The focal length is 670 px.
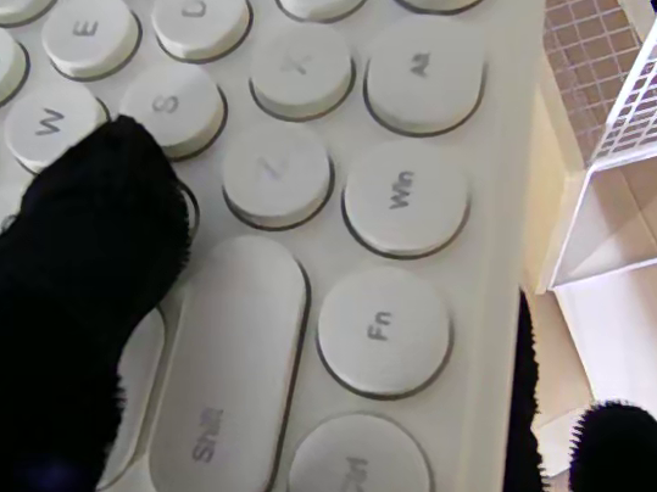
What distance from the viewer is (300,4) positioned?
0.136 m

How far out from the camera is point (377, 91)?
0.410 ft

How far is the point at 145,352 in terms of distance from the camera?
0.351 feet

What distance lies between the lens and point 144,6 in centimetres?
13.8

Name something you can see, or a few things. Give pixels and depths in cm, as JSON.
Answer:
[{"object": "keys", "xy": [177, 107], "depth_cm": 12.5}]

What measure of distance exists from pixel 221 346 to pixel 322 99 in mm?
49

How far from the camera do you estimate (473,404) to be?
104 millimetres

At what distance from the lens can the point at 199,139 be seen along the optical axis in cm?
12.3

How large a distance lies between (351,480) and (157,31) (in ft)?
0.305

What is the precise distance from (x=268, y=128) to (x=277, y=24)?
0.086 feet

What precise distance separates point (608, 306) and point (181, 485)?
48.6 cm

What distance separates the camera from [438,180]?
117 millimetres

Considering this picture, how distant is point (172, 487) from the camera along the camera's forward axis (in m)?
0.099

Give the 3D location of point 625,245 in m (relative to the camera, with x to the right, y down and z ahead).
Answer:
(0.218, 0.002, 0.542)

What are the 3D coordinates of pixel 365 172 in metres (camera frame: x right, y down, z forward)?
(0.006, -0.012, 0.120)
